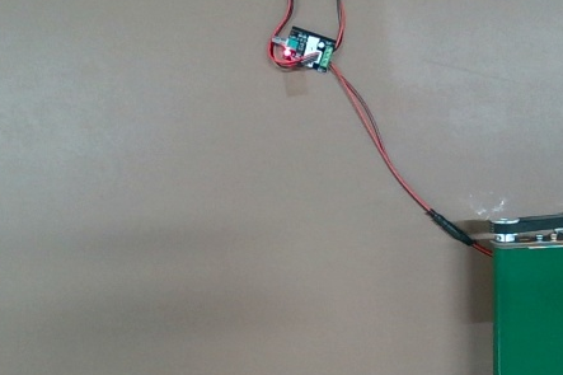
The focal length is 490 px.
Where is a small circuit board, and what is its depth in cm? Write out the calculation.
Position in the image: (304, 43)
Endpoints: (285, 41), (330, 57)
Size in the image = √((330 - 285)² + (57 - 41)²) = 48 px
Real size ≈ 5.0 cm
Distance from the camera = focal length · real size / size in the image = 490 · 5.0 / 48 = 51.0 cm
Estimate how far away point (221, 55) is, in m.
0.528
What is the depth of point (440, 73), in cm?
52.1
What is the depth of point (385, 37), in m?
0.519
